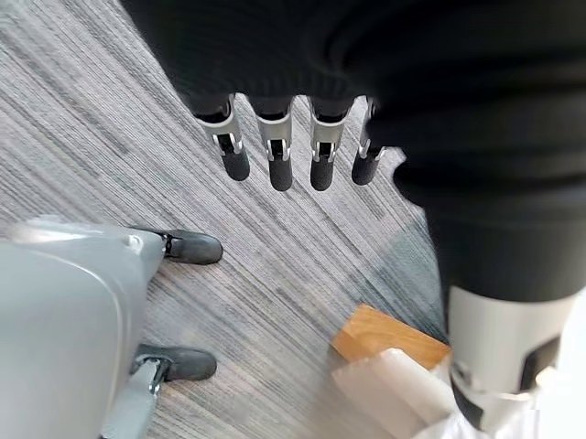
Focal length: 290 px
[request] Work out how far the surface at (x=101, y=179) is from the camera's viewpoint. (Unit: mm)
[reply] 507
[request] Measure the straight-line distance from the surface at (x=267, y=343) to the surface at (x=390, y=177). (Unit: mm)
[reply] 478
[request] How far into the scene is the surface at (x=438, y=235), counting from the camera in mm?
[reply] 69
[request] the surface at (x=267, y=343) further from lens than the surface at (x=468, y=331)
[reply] Yes.
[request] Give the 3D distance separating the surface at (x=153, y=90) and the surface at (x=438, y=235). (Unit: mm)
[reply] 602
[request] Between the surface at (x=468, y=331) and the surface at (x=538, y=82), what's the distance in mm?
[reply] 59
